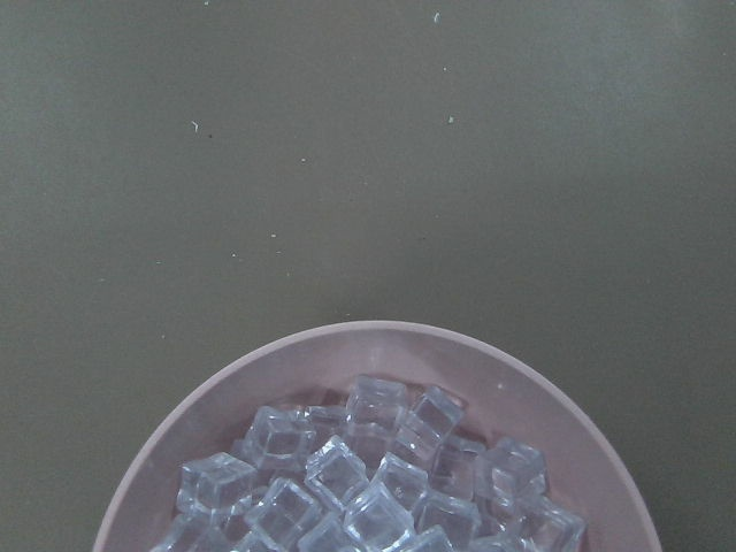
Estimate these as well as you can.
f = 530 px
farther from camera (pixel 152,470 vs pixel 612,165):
pixel 612,165
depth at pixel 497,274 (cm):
30.5
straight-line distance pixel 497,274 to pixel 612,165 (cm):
9.8
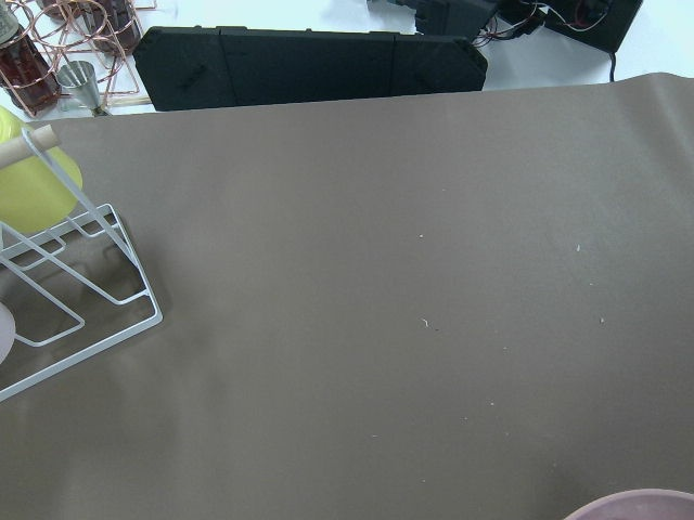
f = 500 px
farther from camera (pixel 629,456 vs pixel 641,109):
pixel 641,109
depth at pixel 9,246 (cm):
45.7
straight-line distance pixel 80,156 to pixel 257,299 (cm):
24.6
